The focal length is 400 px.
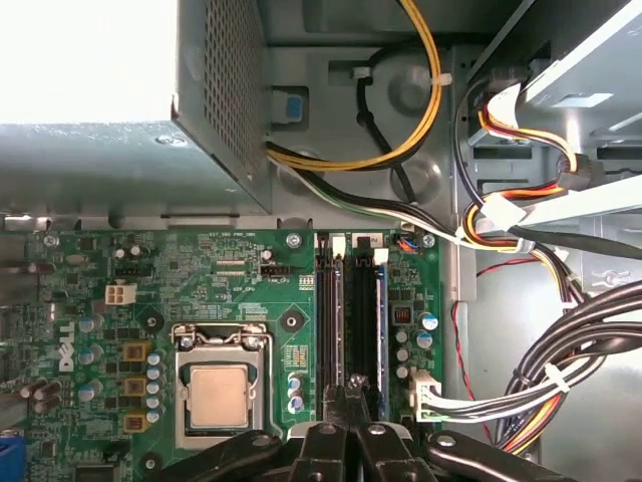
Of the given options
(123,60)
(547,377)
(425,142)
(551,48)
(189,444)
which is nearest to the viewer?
(123,60)

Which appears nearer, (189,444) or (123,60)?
(123,60)

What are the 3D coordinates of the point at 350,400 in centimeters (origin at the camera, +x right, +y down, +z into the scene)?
(1.0, 5.2, 13.4)

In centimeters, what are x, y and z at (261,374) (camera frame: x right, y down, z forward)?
(-3.0, 6.6, 20.7)

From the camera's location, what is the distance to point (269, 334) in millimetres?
210

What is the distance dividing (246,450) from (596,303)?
5.63 inches

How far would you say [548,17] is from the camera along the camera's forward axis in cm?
14.3

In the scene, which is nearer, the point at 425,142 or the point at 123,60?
the point at 123,60

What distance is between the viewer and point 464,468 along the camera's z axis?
0.294 feet

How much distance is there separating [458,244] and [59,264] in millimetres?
218

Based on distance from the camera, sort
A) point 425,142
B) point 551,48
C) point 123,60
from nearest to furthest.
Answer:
point 123,60 → point 551,48 → point 425,142

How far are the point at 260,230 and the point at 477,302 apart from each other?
13.0 cm

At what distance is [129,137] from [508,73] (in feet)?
0.47

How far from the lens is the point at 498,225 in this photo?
158 millimetres

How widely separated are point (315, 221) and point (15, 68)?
15.9 centimetres

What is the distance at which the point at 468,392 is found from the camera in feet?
0.66

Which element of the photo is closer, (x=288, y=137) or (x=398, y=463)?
(x=398, y=463)

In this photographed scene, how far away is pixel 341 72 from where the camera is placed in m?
0.23

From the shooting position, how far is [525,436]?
0.521 ft

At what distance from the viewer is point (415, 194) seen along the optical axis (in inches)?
8.88

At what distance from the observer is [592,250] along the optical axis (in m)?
0.15

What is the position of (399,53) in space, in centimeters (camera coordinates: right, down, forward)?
(4.6, -11.1, 22.9)

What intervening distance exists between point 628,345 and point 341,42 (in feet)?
0.67
